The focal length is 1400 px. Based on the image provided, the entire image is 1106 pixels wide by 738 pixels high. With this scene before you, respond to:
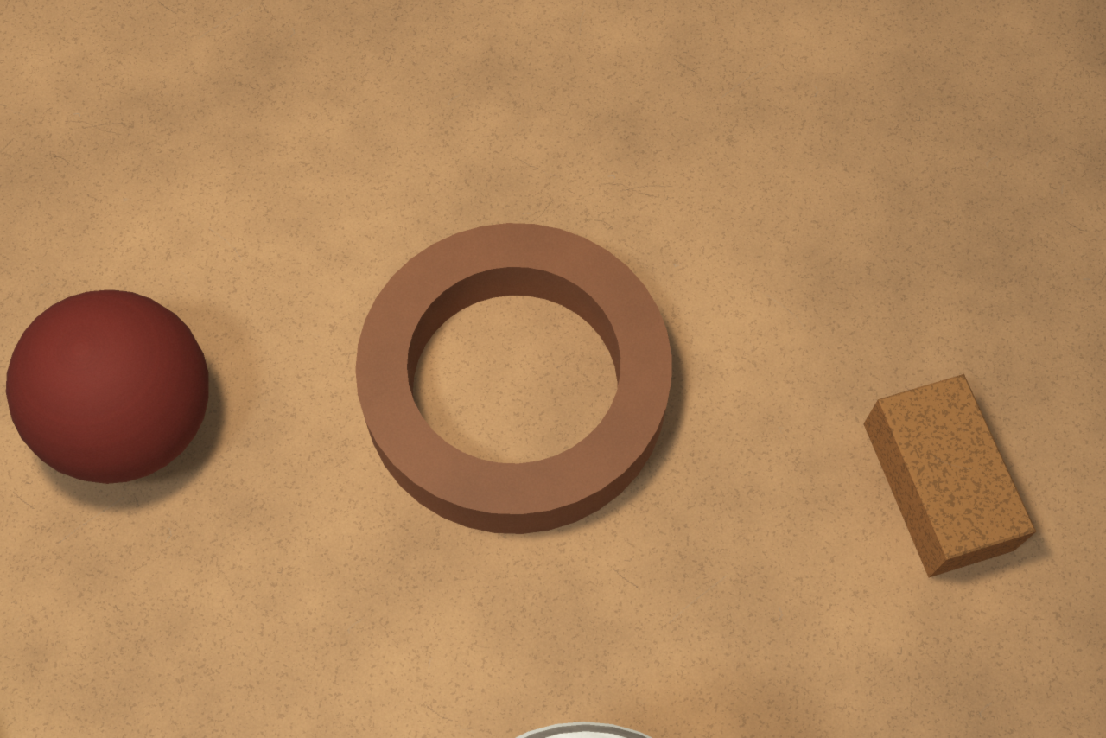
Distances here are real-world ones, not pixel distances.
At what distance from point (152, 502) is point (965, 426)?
289 mm

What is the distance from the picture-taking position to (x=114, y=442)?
0.456 meters

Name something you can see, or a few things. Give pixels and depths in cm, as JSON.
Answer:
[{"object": "box", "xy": [948, 475], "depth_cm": 47.9}]

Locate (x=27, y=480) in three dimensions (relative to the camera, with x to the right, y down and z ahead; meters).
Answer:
(-0.190, 0.040, 0.504)

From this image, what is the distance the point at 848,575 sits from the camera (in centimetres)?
49.2

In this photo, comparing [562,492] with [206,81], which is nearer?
[562,492]

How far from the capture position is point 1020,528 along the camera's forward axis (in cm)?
47.2

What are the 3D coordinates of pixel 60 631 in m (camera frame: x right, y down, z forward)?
(-0.170, 0.091, 0.483)

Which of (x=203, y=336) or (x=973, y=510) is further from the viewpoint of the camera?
(x=203, y=336)

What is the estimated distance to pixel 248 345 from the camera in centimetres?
52.5

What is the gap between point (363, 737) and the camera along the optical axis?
47.0 centimetres

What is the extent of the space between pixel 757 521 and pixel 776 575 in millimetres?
20

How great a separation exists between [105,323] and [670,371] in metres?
0.192

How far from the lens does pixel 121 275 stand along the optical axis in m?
0.536

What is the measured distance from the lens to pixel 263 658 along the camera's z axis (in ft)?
1.574

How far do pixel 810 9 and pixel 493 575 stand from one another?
274mm

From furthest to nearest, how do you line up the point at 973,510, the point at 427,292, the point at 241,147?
the point at 241,147, the point at 427,292, the point at 973,510

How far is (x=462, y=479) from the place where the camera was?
1.575ft
